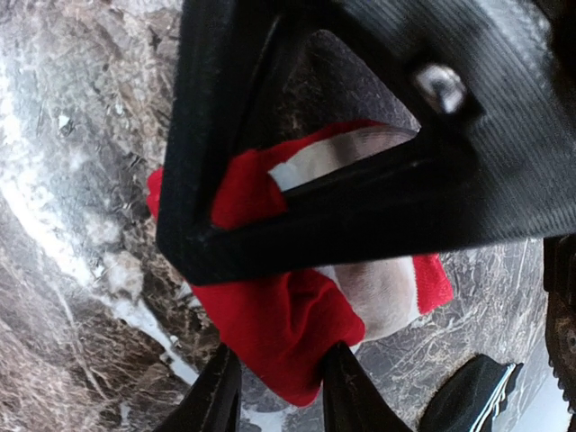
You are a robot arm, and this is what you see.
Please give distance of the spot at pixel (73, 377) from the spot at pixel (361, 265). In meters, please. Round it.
0.10 m
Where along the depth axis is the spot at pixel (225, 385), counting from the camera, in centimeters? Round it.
7 cm
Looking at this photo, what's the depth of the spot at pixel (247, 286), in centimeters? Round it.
7 cm
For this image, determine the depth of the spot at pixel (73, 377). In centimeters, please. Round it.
7 cm
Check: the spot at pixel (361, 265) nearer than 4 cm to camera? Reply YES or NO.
NO
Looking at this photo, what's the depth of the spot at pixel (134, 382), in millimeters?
82 mm
